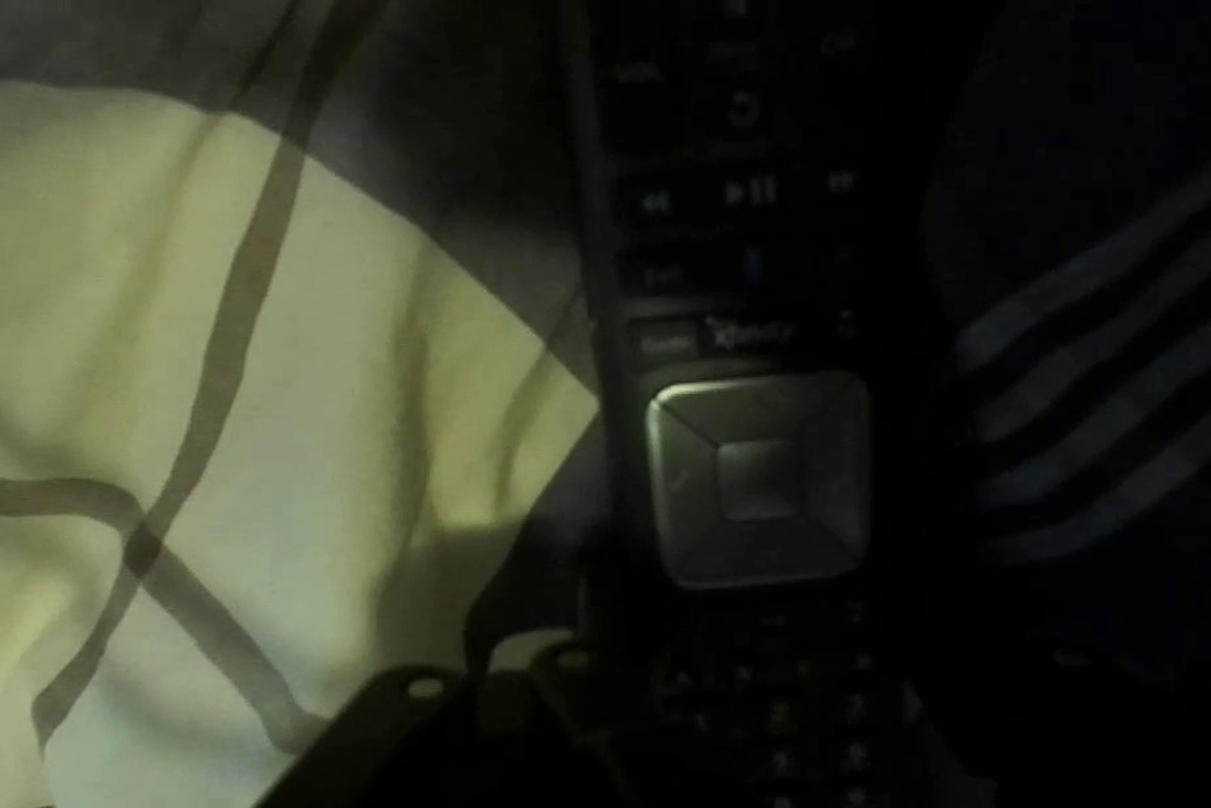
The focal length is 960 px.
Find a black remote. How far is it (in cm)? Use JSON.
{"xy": [724, 87], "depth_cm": 12.6}
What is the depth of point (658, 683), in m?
0.15
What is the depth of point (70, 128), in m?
0.14
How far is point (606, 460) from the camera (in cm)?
15.6
